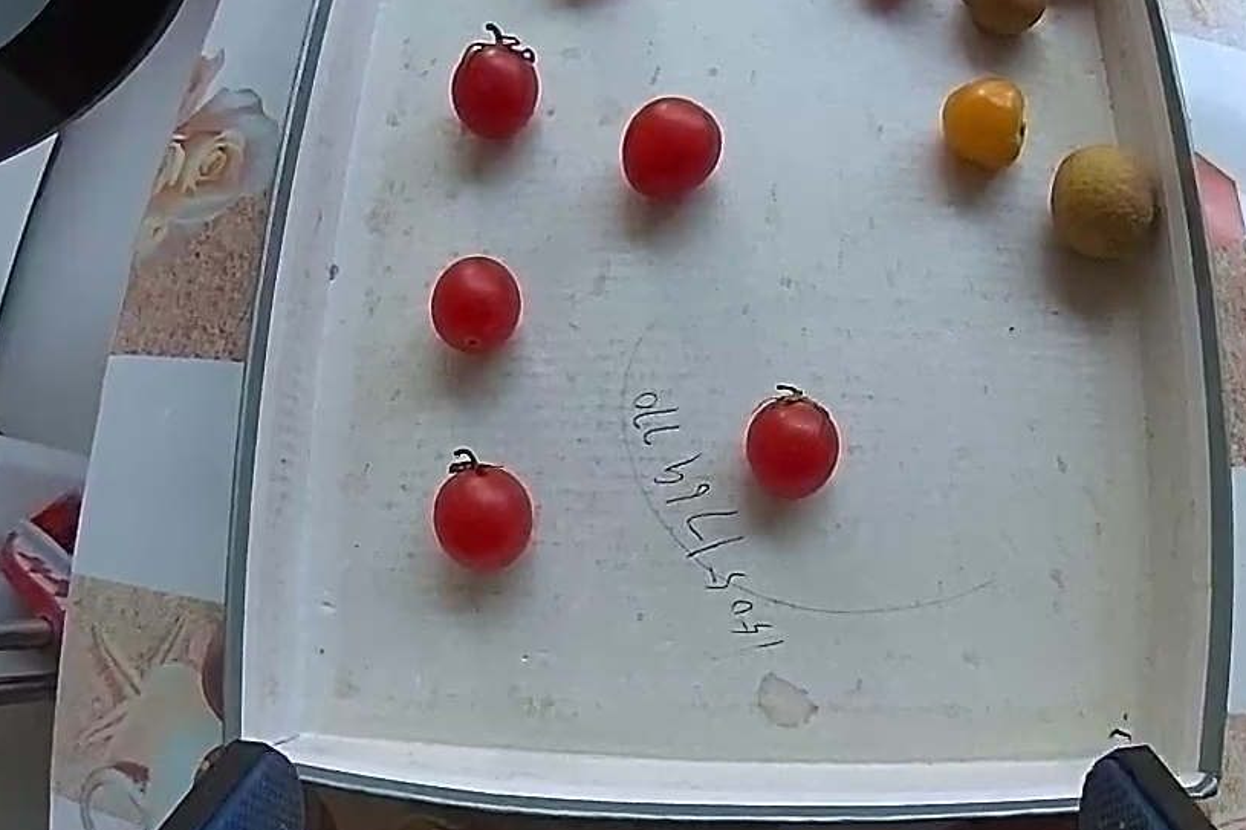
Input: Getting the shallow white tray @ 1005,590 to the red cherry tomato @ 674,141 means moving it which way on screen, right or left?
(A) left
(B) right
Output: A
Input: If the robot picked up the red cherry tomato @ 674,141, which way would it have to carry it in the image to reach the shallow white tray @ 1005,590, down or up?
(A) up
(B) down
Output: B
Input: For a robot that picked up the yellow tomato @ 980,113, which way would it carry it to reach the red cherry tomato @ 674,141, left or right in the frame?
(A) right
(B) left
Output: B
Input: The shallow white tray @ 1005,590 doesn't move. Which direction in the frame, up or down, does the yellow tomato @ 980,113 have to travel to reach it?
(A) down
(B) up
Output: A
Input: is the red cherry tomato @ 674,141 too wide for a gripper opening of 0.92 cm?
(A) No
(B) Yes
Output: B
